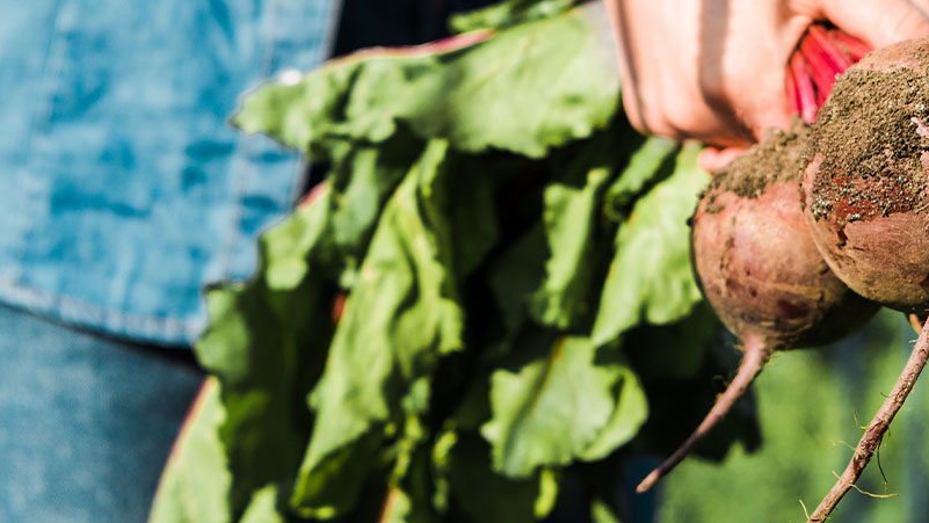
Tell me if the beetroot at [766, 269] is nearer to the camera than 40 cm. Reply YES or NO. NO
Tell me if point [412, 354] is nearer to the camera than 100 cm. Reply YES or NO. YES
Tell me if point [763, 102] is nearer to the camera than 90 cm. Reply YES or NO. YES
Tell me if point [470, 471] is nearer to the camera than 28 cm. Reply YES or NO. NO
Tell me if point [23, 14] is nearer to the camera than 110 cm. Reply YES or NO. YES
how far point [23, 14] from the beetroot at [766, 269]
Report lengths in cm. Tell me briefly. Best guess: 30.7 cm.
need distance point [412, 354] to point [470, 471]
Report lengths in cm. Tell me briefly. Somewhere around 5.5 cm.
